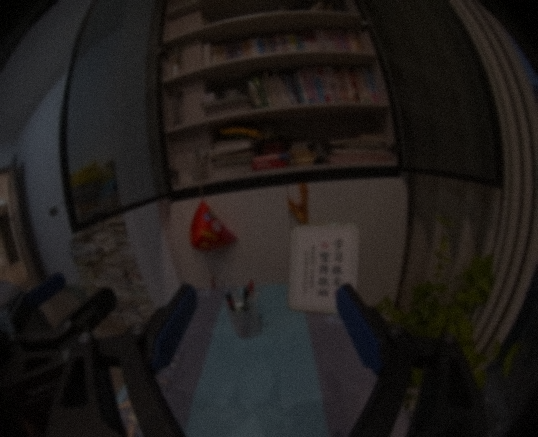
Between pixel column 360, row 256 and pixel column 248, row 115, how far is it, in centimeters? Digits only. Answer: 79.0
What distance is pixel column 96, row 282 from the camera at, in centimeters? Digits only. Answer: 113.1
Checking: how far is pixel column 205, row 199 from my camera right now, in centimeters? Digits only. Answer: 83.1
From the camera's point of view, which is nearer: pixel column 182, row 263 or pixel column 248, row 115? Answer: pixel column 248, row 115
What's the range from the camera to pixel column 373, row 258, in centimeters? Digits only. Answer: 86.4
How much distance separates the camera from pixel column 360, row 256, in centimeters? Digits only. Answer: 86.4
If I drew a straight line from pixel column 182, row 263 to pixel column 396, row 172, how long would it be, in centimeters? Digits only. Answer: 108.0
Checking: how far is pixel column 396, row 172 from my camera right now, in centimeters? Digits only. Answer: 76.0
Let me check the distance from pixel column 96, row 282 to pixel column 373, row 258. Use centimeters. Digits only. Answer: 182.2
